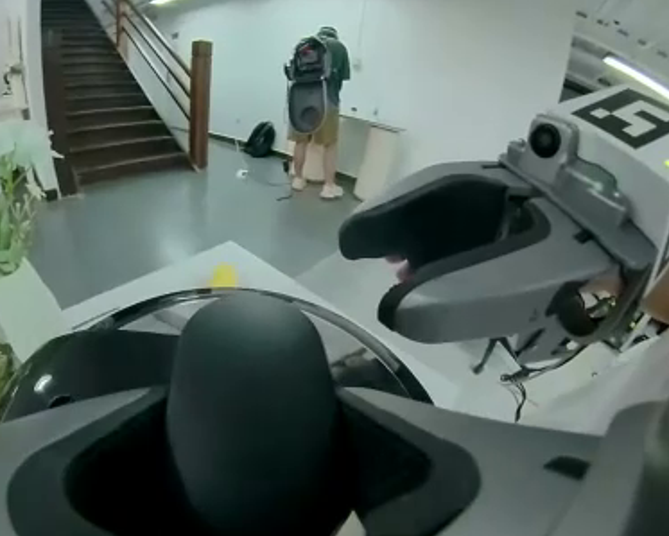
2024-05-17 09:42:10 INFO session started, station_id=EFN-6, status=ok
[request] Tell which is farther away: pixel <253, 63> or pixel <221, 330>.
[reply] pixel <253, 63>
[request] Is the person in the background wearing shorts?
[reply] Yes, the person in the background is wearing shorts.
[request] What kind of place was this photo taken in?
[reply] An indoor room with a staircase
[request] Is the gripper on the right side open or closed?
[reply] Open
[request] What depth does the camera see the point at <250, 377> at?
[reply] 94 millimeters
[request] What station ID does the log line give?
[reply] The station ID in the log line is EFN-6.
